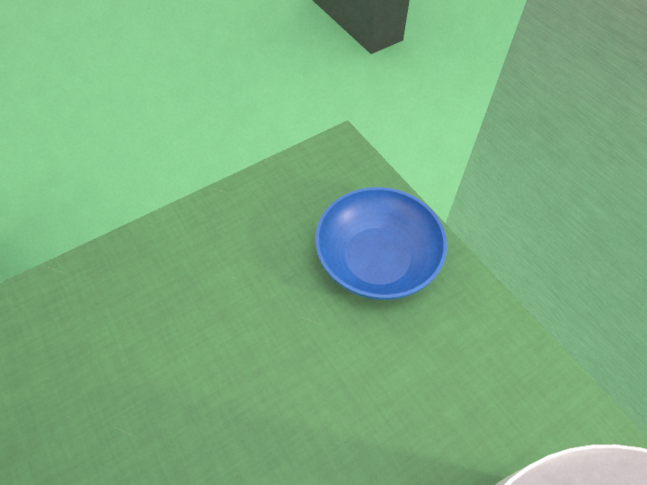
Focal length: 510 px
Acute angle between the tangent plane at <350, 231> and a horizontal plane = 31°
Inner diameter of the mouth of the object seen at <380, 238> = 13.4 cm
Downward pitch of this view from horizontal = 57°
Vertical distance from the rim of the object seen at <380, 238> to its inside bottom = 3.5 cm
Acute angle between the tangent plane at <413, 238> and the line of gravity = 56°
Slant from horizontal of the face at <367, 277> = 2°
